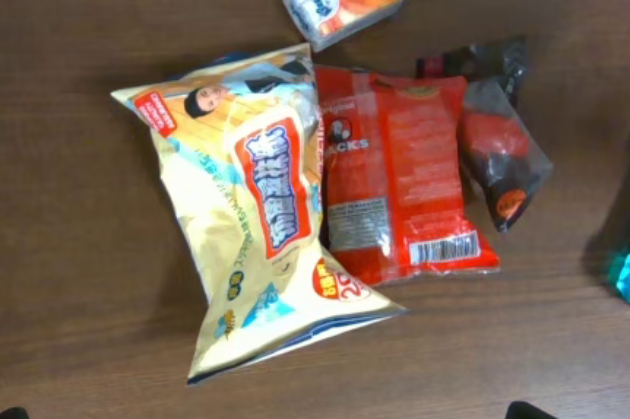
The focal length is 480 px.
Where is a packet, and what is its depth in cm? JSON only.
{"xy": [509, 165], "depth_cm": 32.8}
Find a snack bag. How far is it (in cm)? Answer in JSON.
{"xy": [233, 118], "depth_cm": 28.5}
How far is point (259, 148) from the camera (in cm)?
28.9
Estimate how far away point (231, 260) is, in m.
0.310
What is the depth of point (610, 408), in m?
0.351
